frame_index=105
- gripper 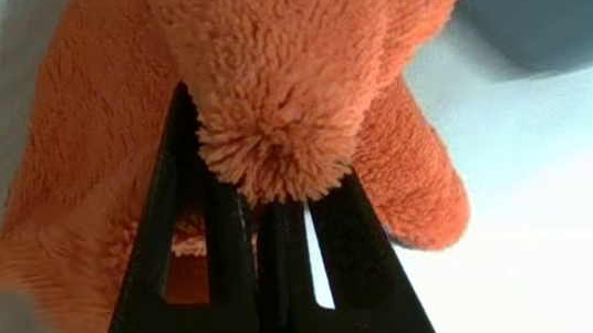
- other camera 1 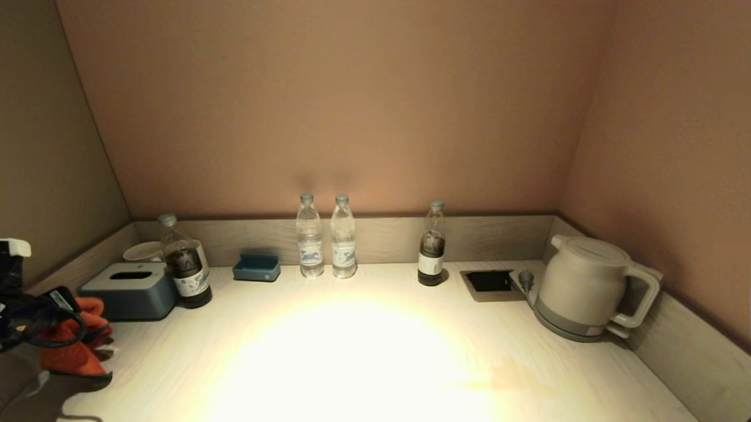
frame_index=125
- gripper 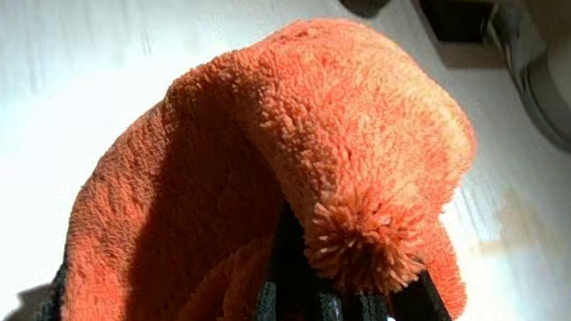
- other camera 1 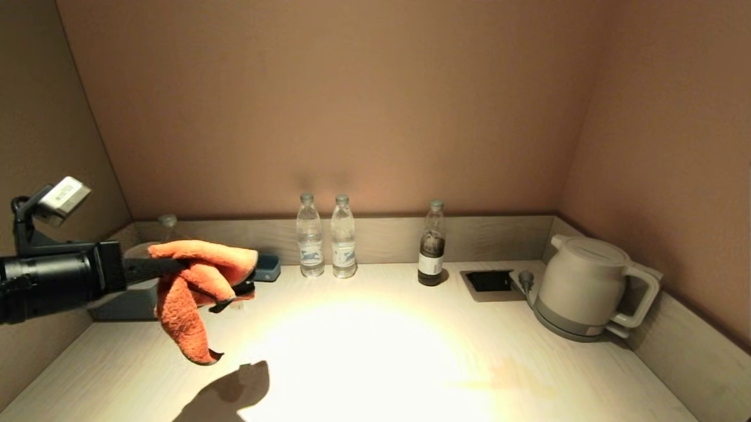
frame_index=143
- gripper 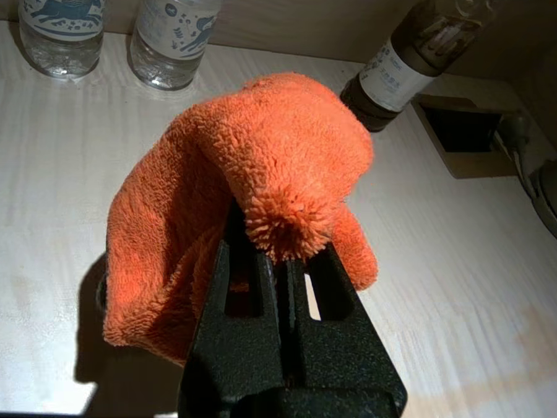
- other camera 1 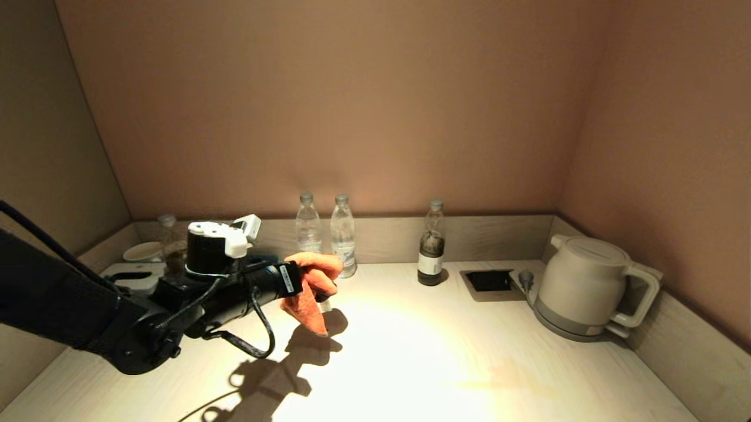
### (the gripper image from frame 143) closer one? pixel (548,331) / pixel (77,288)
pixel (77,288)

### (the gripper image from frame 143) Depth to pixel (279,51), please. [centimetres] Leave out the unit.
46.6

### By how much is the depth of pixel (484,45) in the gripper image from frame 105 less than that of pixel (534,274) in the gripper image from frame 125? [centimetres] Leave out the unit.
31.3

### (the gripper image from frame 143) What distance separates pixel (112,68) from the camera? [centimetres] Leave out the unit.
35.0

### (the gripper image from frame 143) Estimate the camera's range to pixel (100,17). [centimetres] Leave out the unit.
29.7

